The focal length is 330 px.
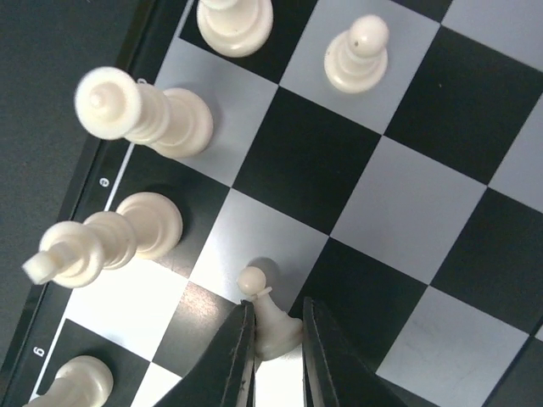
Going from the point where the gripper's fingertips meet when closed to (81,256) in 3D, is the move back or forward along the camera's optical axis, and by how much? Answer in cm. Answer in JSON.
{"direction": "back", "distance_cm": 3.5}

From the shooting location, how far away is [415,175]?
90 millimetres

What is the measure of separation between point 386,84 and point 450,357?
0.080 meters

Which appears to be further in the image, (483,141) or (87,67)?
(87,67)

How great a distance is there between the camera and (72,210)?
102mm

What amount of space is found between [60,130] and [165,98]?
0.223 feet

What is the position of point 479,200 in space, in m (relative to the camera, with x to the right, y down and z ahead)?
(0.058, -0.001, 0.089)

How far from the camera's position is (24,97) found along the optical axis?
0.115 meters

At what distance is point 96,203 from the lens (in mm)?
101

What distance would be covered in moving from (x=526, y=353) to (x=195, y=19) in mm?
132

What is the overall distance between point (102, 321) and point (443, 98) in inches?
4.77

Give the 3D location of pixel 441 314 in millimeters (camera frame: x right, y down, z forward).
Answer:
(50, 31, 94)

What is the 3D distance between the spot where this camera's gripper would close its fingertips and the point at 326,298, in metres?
0.015

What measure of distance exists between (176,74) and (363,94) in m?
0.052

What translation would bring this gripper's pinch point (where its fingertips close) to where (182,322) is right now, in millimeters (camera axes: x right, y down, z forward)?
(-29, 4, 8)

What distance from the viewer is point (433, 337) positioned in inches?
3.76

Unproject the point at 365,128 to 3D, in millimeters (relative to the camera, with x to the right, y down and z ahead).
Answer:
(26, -21, 90)

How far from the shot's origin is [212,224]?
0.321 ft

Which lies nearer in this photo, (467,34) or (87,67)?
(467,34)

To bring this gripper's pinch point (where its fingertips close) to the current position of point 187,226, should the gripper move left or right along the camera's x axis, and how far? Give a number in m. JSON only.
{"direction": "left", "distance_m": 0.027}

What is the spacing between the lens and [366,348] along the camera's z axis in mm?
98

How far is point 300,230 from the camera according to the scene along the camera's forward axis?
3.76 inches

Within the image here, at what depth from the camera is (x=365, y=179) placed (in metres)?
0.092

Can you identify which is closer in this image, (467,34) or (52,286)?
(467,34)

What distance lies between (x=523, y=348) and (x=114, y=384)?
0.414 ft
